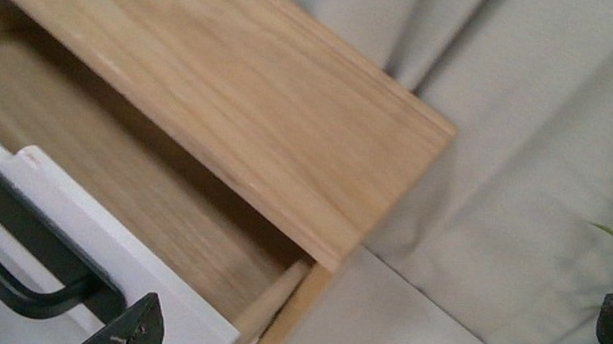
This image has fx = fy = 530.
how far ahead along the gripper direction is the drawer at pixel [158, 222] Still 21.7 centimetres.
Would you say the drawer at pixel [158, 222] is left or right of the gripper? The answer is left.
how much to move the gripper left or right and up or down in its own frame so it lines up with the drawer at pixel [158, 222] It's 12.2 centimetres left and 12.5 centimetres down in the gripper's frame.
